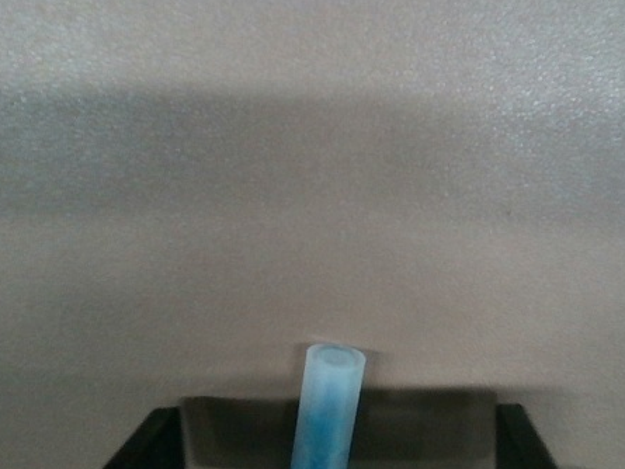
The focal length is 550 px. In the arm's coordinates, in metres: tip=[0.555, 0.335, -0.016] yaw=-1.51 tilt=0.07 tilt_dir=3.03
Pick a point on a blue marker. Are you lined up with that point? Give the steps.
Blue marker: pixel (323, 441)
Spot straight below the gripper: (339, 416)
Gap right in the image ≈ -0.003 m
Gap up in the image ≈ 0.007 m, after correcting for the viewing angle (in raw pixels, the point is below the landing spot)
Image right, in the arm's axes = (cos(yaw), sin(yaw)) = (cos(-1.51), sin(-1.51)) = (0.061, -0.998)
Image up, in the arm's axes = (-sin(yaw), cos(yaw)) = (0.998, 0.061)
Move = gap right × image right + gap up × image up = -0.003 × (0.061, -0.998) + 0.007 × (0.998, 0.061) = (0.007, 0.003) m
New position = tip + move = (0.555, 0.335) + (0.007, 0.003) = (0.562, 0.338) m
Distance to move = √(0.007² + 0.003²) = 0.008 m
Lined up (within 0.02 m)? 0.008 < 0.02, so yes
